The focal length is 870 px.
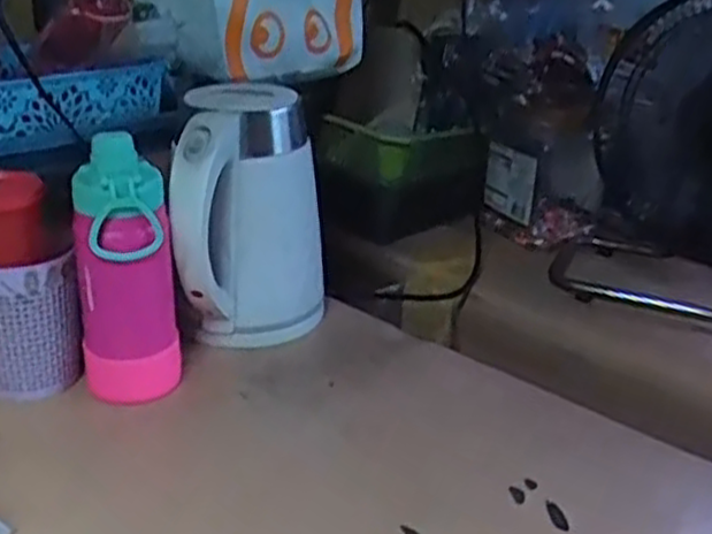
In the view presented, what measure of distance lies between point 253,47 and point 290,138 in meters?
0.164

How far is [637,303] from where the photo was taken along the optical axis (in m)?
0.921

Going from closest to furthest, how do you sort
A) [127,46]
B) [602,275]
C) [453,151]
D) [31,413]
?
[31,413], [127,46], [602,275], [453,151]

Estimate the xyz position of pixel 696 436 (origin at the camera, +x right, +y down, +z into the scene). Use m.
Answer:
(0.309, 0.154, 0.801)

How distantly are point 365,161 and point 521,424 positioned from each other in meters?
0.446

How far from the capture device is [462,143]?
1068mm

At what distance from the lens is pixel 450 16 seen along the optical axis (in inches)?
43.10

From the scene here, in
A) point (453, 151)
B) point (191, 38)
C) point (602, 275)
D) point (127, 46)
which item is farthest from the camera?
point (453, 151)

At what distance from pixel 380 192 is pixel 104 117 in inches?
14.42

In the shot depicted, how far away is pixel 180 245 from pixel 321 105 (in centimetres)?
49.9

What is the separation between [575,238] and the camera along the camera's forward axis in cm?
106.8

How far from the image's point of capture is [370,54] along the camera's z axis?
109.9 cm

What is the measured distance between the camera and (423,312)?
3.256 feet

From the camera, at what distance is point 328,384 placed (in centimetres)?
72.2

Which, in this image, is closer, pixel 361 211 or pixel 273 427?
pixel 273 427

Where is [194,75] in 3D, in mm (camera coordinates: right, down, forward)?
(-162, -192, 863)

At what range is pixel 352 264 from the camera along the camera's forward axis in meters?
1.056

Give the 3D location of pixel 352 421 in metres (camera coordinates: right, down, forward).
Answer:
(-0.003, 0.123, 0.690)

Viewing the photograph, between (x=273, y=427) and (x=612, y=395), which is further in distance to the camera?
(x=612, y=395)

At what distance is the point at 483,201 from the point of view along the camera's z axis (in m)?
1.083

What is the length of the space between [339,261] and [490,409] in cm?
41.3

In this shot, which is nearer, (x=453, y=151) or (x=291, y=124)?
(x=291, y=124)

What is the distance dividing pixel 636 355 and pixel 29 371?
560 millimetres
